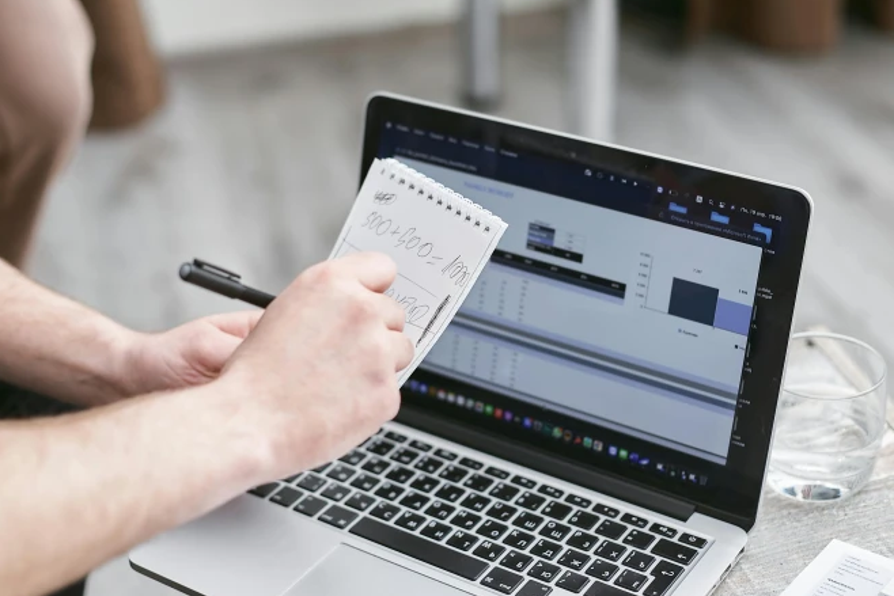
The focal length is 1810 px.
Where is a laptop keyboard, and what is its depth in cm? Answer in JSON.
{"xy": [500, 530], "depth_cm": 102.7}
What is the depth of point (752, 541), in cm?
102.3
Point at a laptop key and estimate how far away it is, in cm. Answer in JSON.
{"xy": [420, 549], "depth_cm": 102.0}
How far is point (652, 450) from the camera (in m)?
1.048
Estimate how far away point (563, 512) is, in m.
1.035
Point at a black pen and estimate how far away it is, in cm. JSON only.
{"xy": [223, 283], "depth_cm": 108.6}
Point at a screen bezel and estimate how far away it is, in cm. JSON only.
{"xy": [637, 167], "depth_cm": 102.1}
